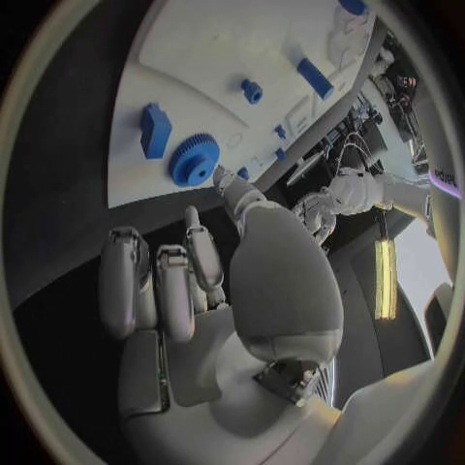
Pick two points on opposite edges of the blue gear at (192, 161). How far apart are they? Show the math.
Physical span ≈ 5.4 cm
Opposite edges: (174, 180), (214, 140)
Apparent span = √((214 - 174)² + (180 - 140)²) = 57 px
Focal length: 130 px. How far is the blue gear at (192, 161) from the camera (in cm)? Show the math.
Distance = focal length · physical span / apparent span = 130 · 5.4 / 57 = 12.3 cm
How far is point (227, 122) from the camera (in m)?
0.124
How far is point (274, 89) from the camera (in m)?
0.100
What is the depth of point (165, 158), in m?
0.111
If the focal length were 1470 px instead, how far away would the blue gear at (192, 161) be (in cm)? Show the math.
Distance = focal length · physical span / apparent span = 1470 · 5.4 / 57 = 139.3 cm
